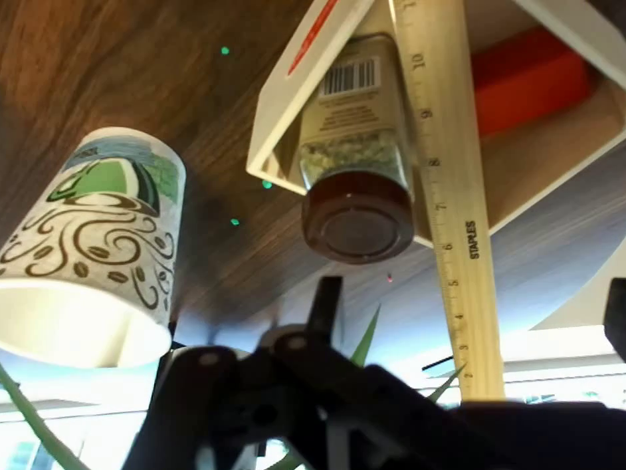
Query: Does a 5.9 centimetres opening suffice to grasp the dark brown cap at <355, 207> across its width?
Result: Yes
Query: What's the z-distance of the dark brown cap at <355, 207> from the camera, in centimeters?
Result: Approx. 17.4 centimetres
